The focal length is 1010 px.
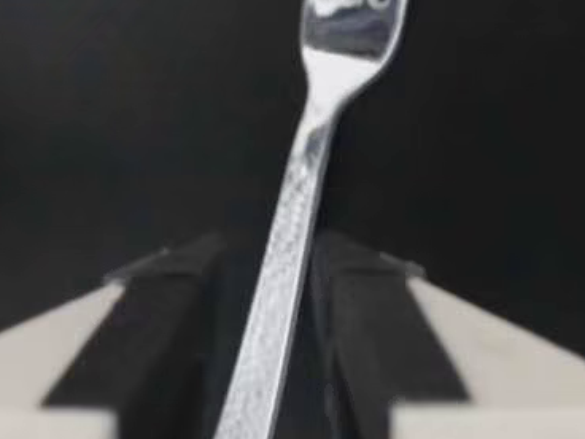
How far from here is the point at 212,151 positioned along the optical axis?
0.257 metres

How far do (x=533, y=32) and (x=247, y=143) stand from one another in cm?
7.3

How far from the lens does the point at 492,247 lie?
236 mm

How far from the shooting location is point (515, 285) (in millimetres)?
234

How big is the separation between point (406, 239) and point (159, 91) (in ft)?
0.243

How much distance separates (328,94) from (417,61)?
0.89 inches

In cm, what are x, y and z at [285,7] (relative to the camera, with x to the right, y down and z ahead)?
(-0.2, -5.2, 25.1)

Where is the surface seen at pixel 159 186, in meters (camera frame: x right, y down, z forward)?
(-0.034, -0.008, 0.262)

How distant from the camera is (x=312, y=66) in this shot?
248mm

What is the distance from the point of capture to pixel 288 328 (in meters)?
0.250

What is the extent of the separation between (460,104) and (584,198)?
3.5 centimetres

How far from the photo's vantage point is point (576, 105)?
9.08 inches

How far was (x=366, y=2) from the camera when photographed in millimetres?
245

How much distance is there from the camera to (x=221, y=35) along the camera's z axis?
0.256 metres

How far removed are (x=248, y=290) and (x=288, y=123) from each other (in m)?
0.043

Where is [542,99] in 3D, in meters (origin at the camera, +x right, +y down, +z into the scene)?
(0.056, -0.027, 0.233)

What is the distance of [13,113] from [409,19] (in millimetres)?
110

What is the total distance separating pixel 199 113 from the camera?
0.258 meters
